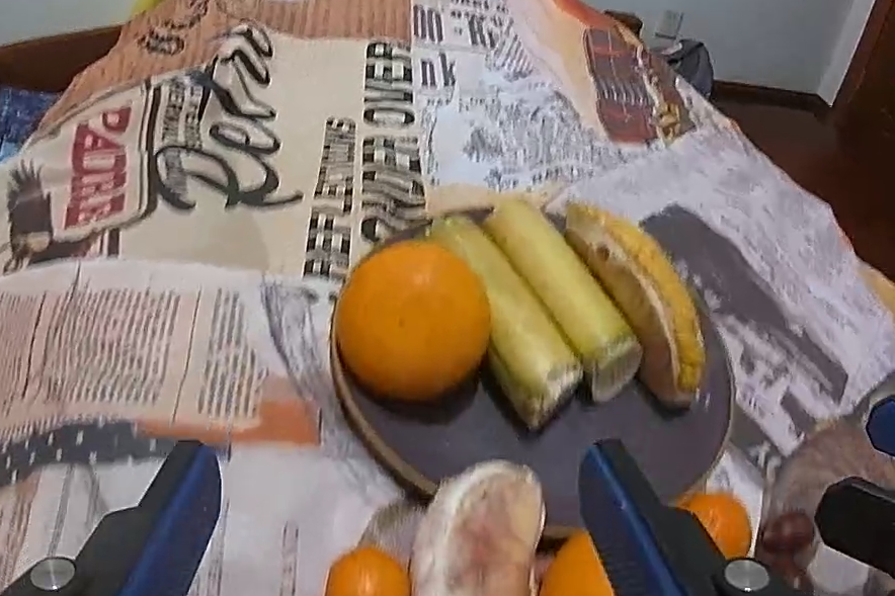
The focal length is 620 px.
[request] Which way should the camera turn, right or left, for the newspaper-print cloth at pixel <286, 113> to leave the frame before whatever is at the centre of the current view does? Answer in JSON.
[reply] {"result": "right"}
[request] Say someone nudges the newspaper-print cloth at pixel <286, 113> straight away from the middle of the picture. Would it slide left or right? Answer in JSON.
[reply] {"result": "left"}
